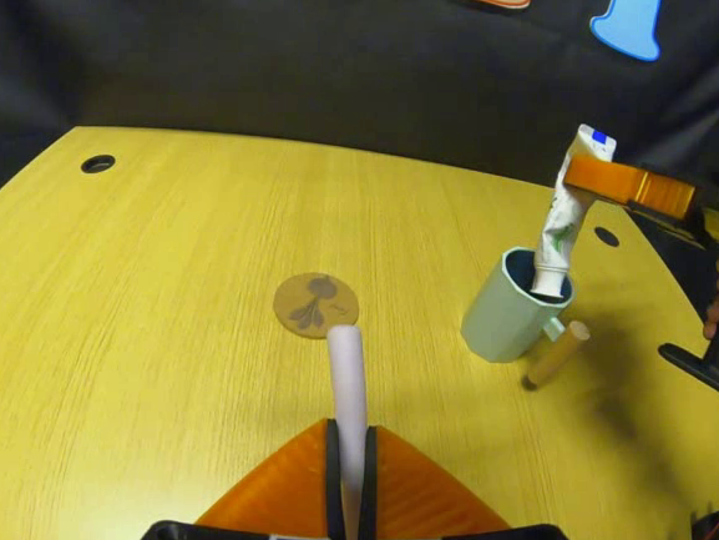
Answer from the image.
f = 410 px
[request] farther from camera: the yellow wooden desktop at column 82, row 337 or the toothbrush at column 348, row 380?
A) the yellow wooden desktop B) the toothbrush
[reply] A
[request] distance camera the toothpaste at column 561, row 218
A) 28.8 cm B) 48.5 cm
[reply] A
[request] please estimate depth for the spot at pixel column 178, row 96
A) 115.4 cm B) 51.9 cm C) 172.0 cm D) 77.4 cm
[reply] B
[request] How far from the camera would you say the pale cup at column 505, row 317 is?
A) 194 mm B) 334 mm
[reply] B
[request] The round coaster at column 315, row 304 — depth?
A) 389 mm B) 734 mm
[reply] A
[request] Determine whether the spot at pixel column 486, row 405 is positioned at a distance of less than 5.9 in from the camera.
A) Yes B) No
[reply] B
